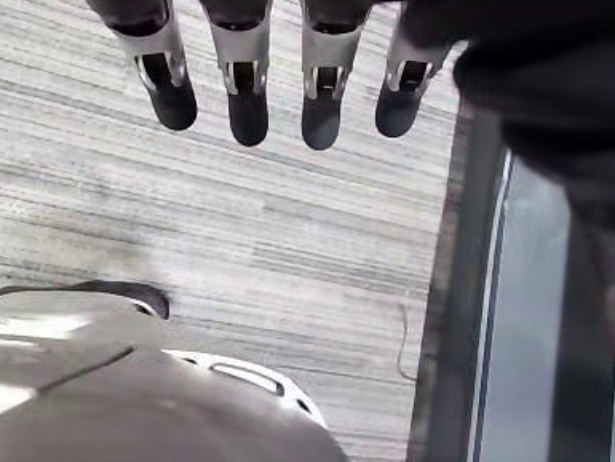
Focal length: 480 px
closest to lens, the spot at (425,245) or the spot at (13,175): The spot at (13,175).
estimated depth of the spot at (7,141): 55.2 cm.
sensor-to-spot at (577,349) distance: 59.7 cm.
more remote of the spot at (273,152) and the spot at (107,429): The spot at (273,152).
distance between the spot at (273,152) and the spot at (425,245): 25.4 cm.
the spot at (261,131) camera distance: 16.9 cm.
direct distance the spot at (13,175)–the spot at (107,429): 52.4 cm.
direct distance the spot at (577,349)–the spot at (261,131): 57.9 cm.
